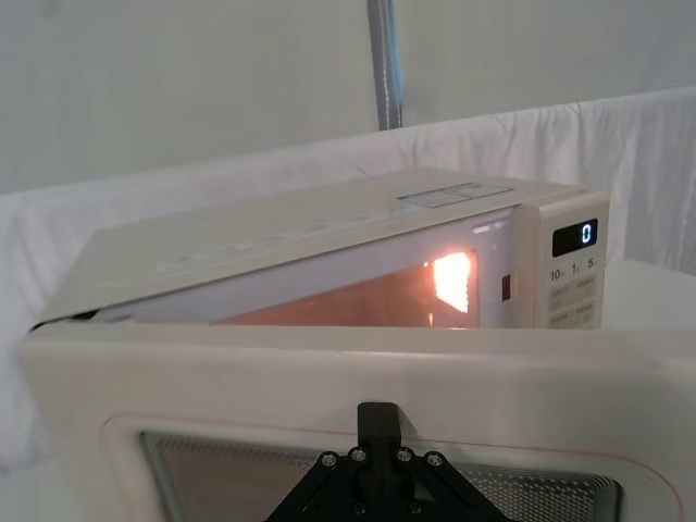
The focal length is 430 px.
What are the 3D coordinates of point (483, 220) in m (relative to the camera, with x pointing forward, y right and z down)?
(0.333, 0.102, -0.032)

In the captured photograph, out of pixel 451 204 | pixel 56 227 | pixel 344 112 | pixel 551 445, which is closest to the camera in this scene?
pixel 551 445

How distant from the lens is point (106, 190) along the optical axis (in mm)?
527

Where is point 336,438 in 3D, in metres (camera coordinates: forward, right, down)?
(0.179, -0.006, 0.074)

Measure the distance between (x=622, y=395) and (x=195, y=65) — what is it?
804 millimetres

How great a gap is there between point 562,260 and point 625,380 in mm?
226

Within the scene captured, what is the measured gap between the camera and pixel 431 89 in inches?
35.92

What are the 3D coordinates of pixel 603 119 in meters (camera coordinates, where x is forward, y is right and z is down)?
(0.814, 0.480, -0.273)

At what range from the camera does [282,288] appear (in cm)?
27.7

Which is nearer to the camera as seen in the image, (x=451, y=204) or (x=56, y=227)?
(x=451, y=204)

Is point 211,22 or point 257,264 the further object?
point 211,22

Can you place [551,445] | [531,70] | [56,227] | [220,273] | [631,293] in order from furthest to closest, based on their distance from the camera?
[531,70] > [631,293] > [56,227] > [220,273] > [551,445]

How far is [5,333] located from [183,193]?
0.878 ft

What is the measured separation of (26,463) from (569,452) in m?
0.659

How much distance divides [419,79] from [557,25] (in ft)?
1.179

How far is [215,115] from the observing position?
0.778m

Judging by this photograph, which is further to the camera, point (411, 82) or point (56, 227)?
point (411, 82)

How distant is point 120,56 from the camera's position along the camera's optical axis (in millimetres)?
710

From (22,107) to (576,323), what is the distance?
0.840 metres

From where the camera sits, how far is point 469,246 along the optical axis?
0.328 meters

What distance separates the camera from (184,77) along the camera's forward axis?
2.456ft

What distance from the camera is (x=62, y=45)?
2.236ft

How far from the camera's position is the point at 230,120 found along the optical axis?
2.585 feet
